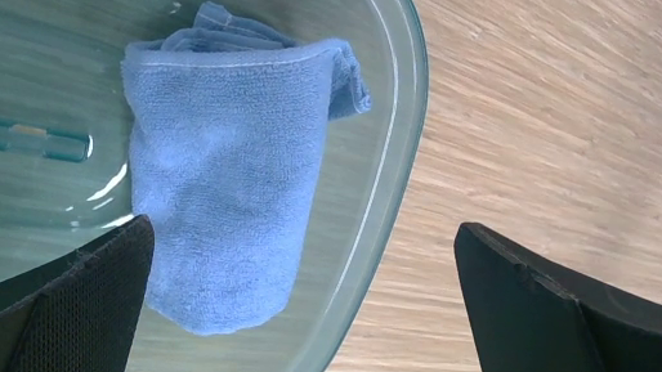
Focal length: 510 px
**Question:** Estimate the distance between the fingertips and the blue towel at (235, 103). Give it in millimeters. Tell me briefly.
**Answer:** Distance from the fingertips to the blue towel: 74 mm.

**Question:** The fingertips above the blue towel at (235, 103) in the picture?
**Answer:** No.

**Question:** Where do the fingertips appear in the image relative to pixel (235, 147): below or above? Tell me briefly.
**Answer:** In the image, the fingertips are below pixel (235, 147).

